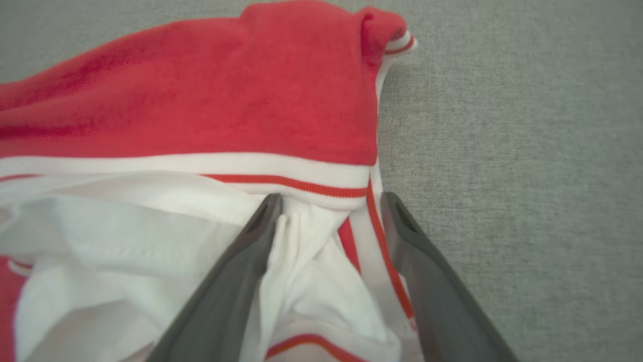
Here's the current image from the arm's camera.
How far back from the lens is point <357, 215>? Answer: Approximately 99 millimeters
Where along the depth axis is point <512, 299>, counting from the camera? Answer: Approximately 87 millimeters
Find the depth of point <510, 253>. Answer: Approximately 92 millimeters
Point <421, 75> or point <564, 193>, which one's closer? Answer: Point <564, 193>
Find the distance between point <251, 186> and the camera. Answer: Approximately 105 millimeters
